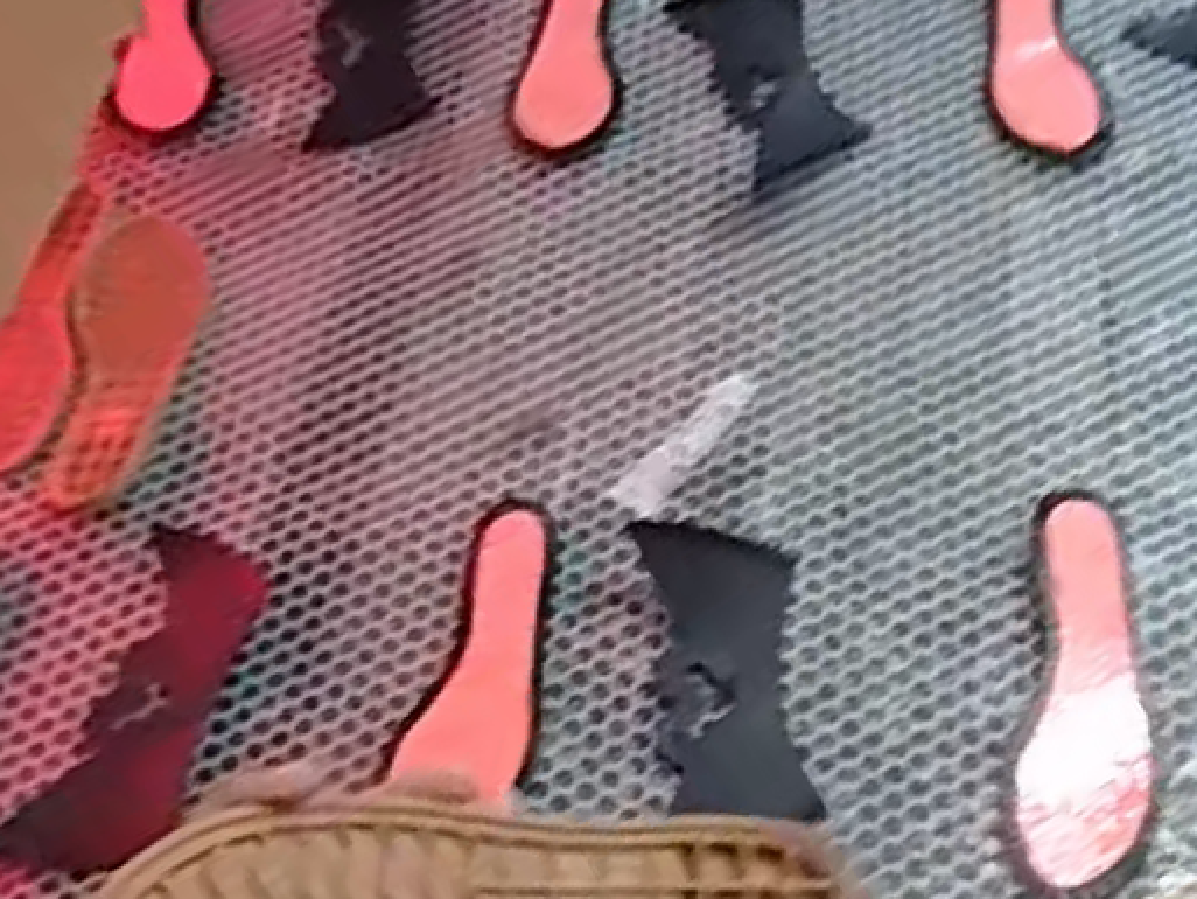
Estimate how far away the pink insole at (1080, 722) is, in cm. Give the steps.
Edge pixels: (1098, 498), (1057, 898)
Physical size ≈ 22.1 cm
Size in the image = √((1098 − 1057)² + (898 − 498)²) = 402 px
Focal length ≈ 1510 px
Depth = focal length × physical size ÷ size in the image = 1510 × 22.1 ÷ 402 = 83.0 cm
